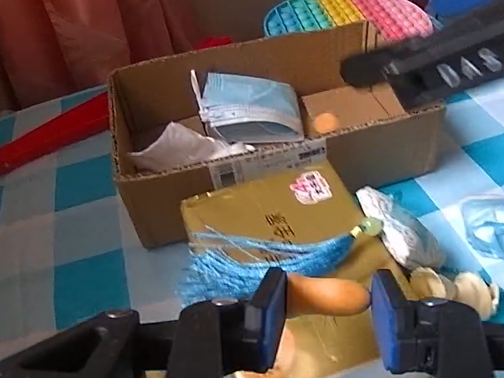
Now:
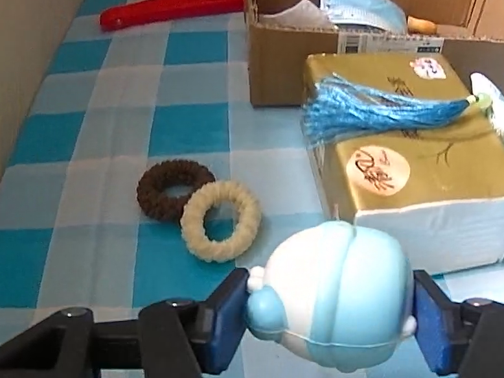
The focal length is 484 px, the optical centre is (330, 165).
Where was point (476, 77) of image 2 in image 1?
[362, 195]
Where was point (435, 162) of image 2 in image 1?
[322, 327]
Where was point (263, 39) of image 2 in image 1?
[131, 192]
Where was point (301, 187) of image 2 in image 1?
hidden
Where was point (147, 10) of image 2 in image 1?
[30, 146]
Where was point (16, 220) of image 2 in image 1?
out of view
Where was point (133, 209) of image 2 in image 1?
out of view
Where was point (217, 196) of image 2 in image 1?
out of view
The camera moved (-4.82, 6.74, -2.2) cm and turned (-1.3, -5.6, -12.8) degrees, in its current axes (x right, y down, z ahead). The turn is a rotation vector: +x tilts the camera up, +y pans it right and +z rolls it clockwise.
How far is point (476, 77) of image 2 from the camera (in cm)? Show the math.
Match in image 1: (362, 195)
Lens distortion: too large to triangulate
Depth by eye ≈ 27.3 cm
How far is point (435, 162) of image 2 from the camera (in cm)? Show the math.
Match in image 1: (322, 327)
Lens distortion: too large to triangulate
Depth by eye ≈ 23.0 cm
